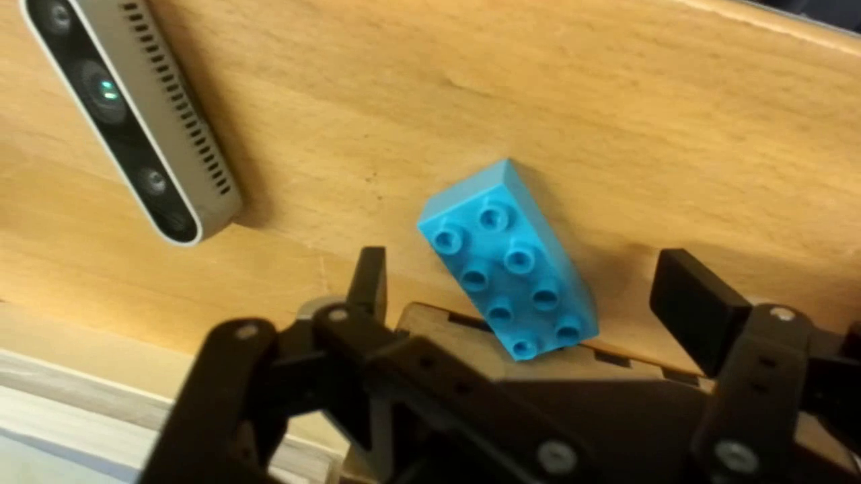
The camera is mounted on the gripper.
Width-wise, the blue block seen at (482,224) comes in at 0.034 m.
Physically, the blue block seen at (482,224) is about 0.064 m in length.
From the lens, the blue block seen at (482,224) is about 0.145 m away.
